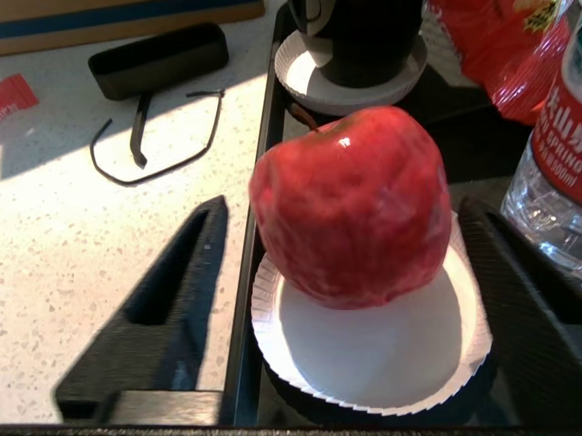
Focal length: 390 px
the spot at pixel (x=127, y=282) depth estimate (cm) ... 22.7
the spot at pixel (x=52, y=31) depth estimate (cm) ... 37.8
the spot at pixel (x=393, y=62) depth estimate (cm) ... 27.2
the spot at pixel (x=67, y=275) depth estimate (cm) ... 23.6
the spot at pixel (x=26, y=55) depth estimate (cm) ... 38.6
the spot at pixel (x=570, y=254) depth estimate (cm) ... 14.1
